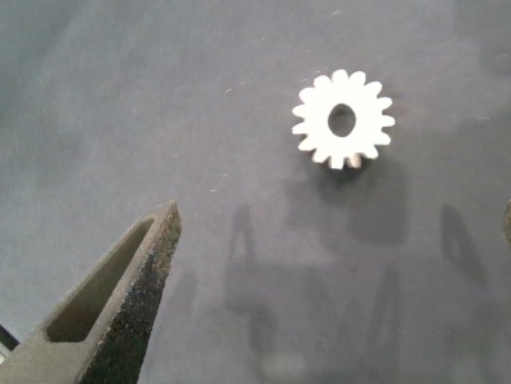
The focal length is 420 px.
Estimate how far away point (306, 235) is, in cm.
21.8
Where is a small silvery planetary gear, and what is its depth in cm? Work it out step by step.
Pixel: (338, 91)
Opposite edges: (303, 119), (394, 119)
Size in pixels = 394 - 303 = 91 px
Actual size ≈ 3.9 cm
Distance = focal length * actual size / size in pixels = 420 * 3.9 / 91 = 18.0 cm
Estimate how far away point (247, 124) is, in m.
0.214
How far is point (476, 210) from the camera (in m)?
0.205
